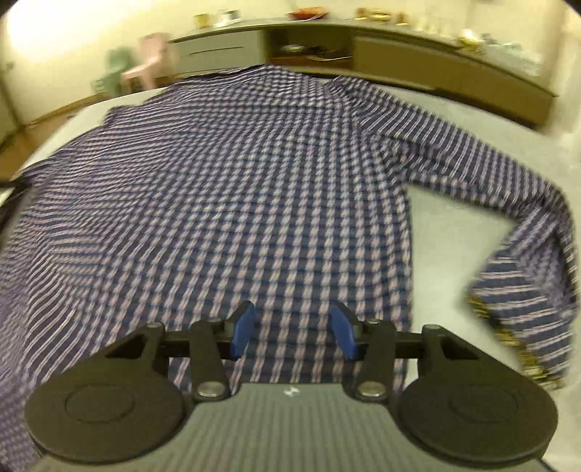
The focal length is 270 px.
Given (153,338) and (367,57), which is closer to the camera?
(153,338)

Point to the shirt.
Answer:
[236,181]

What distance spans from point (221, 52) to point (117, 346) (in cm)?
177.2

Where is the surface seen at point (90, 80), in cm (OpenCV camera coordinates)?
(-211.2, -176.7, 179.3)

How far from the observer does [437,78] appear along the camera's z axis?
3.438 feet

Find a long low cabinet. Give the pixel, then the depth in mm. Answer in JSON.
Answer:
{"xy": [417, 61], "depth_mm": 1020}

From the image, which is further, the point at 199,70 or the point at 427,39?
the point at 199,70

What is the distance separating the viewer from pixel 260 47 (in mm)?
1218

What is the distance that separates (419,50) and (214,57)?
3.882ft

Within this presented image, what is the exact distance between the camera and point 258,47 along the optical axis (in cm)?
122.0

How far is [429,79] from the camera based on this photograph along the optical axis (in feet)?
3.53

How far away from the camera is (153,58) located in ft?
5.11

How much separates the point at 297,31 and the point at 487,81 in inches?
44.55

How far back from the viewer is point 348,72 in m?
1.24

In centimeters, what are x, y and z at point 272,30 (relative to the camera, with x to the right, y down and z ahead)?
(-12.5, -132.0, 123.0)

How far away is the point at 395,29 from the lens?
0.95 metres

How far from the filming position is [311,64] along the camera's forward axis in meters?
1.27

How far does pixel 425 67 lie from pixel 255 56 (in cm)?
95.0
